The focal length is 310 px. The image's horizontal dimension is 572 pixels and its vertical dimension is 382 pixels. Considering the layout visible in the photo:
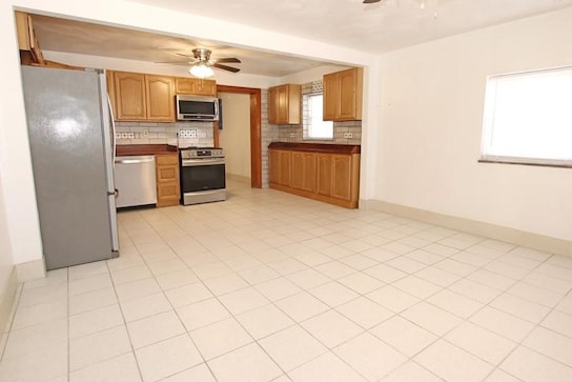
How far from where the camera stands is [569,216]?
3.06 m

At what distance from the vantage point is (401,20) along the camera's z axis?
10.6 ft

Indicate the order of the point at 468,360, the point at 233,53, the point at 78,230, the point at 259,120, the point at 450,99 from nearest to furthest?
the point at 468,360, the point at 78,230, the point at 450,99, the point at 233,53, the point at 259,120

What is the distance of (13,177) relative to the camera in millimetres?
2498

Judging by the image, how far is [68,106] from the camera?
8.89ft

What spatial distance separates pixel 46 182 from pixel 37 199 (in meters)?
0.16

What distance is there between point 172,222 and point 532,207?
4.28 metres

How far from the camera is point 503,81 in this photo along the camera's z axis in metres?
3.45

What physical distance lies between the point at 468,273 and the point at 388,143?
8.01ft

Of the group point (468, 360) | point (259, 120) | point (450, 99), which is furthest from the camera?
point (259, 120)

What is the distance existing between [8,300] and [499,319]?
331cm

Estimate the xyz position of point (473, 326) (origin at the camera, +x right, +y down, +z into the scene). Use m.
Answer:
(1.18, 0.85, 2.00)

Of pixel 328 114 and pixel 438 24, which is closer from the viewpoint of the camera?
pixel 438 24

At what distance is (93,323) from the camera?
6.72 ft

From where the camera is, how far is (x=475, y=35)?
354cm

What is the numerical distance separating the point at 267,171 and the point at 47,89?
4.62 meters

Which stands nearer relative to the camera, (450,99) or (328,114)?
(450,99)

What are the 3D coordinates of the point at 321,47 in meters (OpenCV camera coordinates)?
(0.46, -1.85, 4.01)

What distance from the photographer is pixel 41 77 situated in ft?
8.49

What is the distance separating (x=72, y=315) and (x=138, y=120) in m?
3.78

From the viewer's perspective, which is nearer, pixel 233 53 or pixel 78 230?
pixel 78 230

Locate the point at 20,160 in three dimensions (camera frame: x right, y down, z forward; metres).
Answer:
(-2.12, -0.25, 2.51)

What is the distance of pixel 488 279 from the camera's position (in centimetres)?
264
